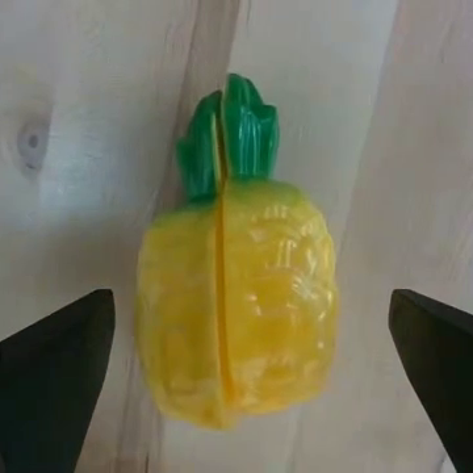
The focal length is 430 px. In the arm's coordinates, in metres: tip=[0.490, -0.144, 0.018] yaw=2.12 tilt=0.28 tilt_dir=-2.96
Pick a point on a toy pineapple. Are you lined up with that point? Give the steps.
Toy pineapple: pixel (237, 301)
Where the gripper would land: (263, 307)
Offset right in the image ≈ -0.010 m
Offset up in the image ≈ 0.007 m
Image right, in the arm's axes = (cos(yaw), sin(yaw)) = (cos(2.12), sin(2.12)) = (-0.522, 0.853)
Image up, in the arm's axes = (-sin(yaw), cos(yaw)) = (-0.853, -0.522)
Move = offset right × image right + offset up × image up = -0.010 × (-0.522, 0.853) + 0.007 × (-0.853, -0.522) = (-0.001, -0.012) m
Goal = tip + move = (0.490, -0.144) + (-0.001, -0.012) = (0.489, -0.156) m
Distance to move = √((-0.001)² + (-0.012)²) = 0.012 m
Lined up (within 0.02 m)? 0.012 < 0.02, so yes
